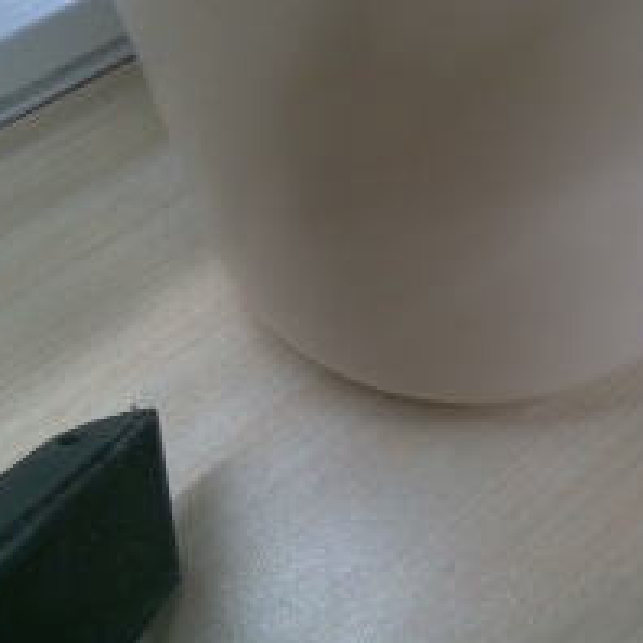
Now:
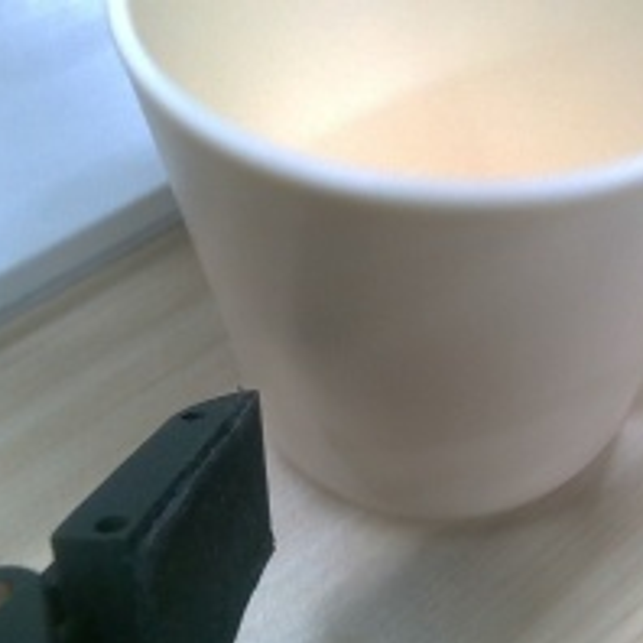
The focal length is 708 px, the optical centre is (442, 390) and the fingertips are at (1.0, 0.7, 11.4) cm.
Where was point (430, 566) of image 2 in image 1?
[465, 472]
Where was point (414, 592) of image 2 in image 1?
[445, 507]
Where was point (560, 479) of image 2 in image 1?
[637, 353]
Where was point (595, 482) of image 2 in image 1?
out of view
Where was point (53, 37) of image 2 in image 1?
out of view
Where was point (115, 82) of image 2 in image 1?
out of view
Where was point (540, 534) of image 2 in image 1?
[615, 426]
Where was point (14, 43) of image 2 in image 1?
out of view
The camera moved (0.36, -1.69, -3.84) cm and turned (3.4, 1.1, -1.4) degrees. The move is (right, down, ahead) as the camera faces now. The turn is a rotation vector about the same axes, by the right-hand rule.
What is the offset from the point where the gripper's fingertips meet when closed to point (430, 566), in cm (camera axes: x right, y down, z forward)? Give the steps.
Match in image 1: (465, 472)
Lens distortion: small
Corrected for the turn = (465, 472) rotated by (-3.4, -1.1, 1.4) degrees = (449, 515)
Disparity in y = 515 - 566 = -51 px
Pixels from centre = 515 - 390 = 125 px
Depth = (focal length * move down - pixels from centre * move ahead) / disparity = (708 * (-1.69) - 125 * (-3.84)) / (-51) = (-1196.52 - (-480)) / (-51) = -716.52 / (-51) = 14.0 cm
Right of the camera = (x - centre x) * depth / focal length = (430 - 442) * 14.0 / 708 = -0.2 cm
Down from the camera = (y - centre y) * depth / focal length = (566 - 390) * 14.0 / 708 = 3.5 cm
From the fingertips = (right, down, depth) - fingertips = (-0.2, 3.5, 14.0) - (1.0, 0.7, 11.4) = (-1.2, 2.8, 2.6) cm
Would the fingertips close on that exact spot? no
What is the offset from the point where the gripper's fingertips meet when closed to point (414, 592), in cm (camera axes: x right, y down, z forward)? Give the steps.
Match in image 1: (445, 507)
Lens distortion: small
Corrected for the turn = (445, 507) rotated by (-3.4, -1.1, 1.4) degrees = (428, 551)
Disparity in y = 551 - 592 = -41 px
Pixels from centre = 551 - 390 = 161 px
Depth = (focal length * move down - pixels from centre * move ahead) / disparity = (708 * (-1.69) - 161 * (-3.84)) / (-41) = (-1196.52 - (-618.24)) / (-41) = -578.28 / (-41) = 14.1 cm
Right of the camera = (x - centre x) * depth / focal length = (414 - 442) * 14.1 / 708 = -0.6 cm
Down from the camera = (y - centre y) * depth / focal length = (592 - 390) * 14.1 / 708 = 4.0 cm
From the fingertips = (right, down, depth) - fingertips = (-0.6, 4.0, 14.1) - (1.0, 0.7, 11.4) = (-1.6, 3.3, 2.7) cm
Would the fingertips close on that exact spot? no
